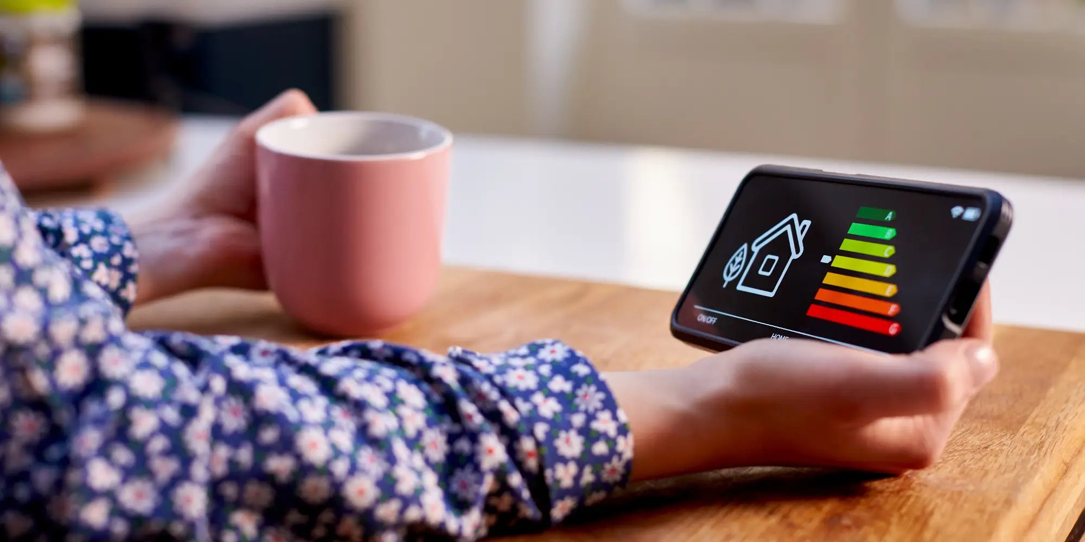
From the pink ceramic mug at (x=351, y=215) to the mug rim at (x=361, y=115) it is 9 centimeters.
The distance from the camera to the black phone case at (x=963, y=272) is 64 centimeters.
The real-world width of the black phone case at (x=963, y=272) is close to 7 centimeters.
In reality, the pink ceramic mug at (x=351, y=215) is 9 centimeters wide.
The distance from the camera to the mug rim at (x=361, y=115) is 85 centimeters.
